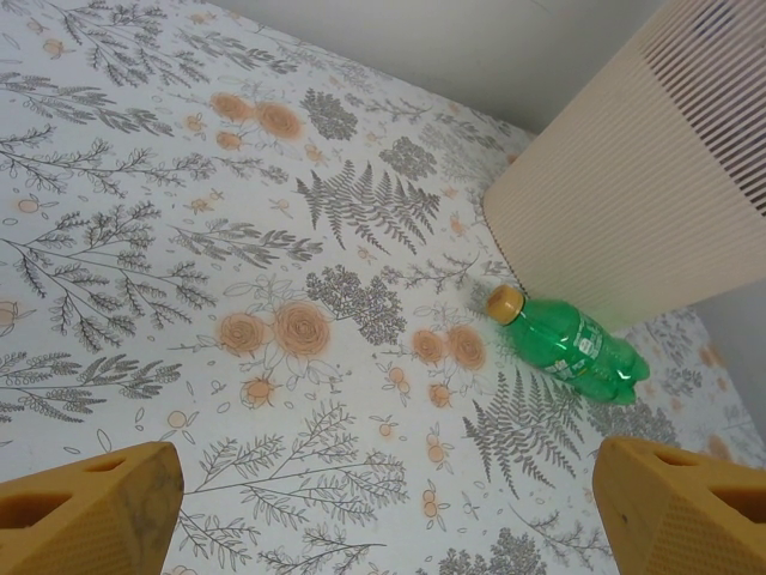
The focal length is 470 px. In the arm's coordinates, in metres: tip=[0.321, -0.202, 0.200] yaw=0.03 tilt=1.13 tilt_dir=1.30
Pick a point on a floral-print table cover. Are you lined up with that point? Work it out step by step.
Floral-print table cover: at (251, 262)
Going straight down, the gripper lands at: (187, 548)
Gap right in the picture ≈ 0.004 m
Gap up in the picture ≈ 0.175 m
Picture right, in the arm's axes = (cos(yaw), sin(yaw)) = (cos(0.03), sin(0.03)) = (1.000, 0.030)
Picture up, in the arm's axes = (-sin(yaw), cos(yaw)) = (-0.030, 1.000)
Move = gap right * picture right + gap up * picture up = 0.004 * (1.000, 0.030) + 0.175 * (-0.030, 1.000) = (-0.001, 0.175) m
New position = tip + move = (0.321, -0.202) + (-0.001, 0.175) = (0.320, -0.027) m
Length of the move = sqrt((-0.001)^2 + 0.175^2) = 0.175 m
Lined up (within 0.02 m)? 0.175 >= 0.02, so no
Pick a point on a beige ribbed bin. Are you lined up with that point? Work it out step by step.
Beige ribbed bin: at (626, 216)
Going straight down, the gripper lands at: (187, 548)
Gap right in the picture ≈ 0.261 m
Gap up in the picture ≈ 0.234 m
Picture right, in the arm's axes = (cos(yaw), sin(yaw)) = (cos(0.03), sin(0.03)) = (1.000, 0.030)
Picture up, in the arm's axes = (-sin(yaw), cos(yaw)) = (-0.030, 1.000)
Move = gap right * picture right + gap up * picture up = 0.261 * (1.000, 0.030) + 0.234 * (-0.030, 1.000) = (0.254, 0.242) m
New position = tip + move = (0.321, -0.202) + (0.254, 0.242) = (0.575, 0.040) m
Length of the move = sqrt(0.254^2 + 0.242^2) = 0.351 m
Lined up (within 0.02 m)? 0.351 >= 0.02, so no
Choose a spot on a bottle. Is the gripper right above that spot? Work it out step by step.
Bottle: at (548, 332)
Going straight down, the gripper lands at: (187, 548)
Gap right in the picture ≈ 0.242 m
Gap up in the picture ≈ 0.164 m
Picture right, in the arm's axes = (cos(yaw), sin(yaw)) = (cos(0.03), sin(0.03)) = (1.000, 0.030)
Picture up, in the arm's axes = (-sin(yaw), cos(yaw)) = (-0.030, 1.000)
Move = gap right * picture right + gap up * picture up = 0.242 * (1.000, 0.030) + 0.164 * (-0.030, 1.000) = (0.237, 0.171) m
New position = tip + move = (0.321, -0.202) + (0.237, 0.171) = (0.558, -0.031) m
Length of the move = sqrt(0.237^2 + 0.171^2) = 0.292 m
Lined up (within 0.02 m)? 0.292 >= 0.02, so no
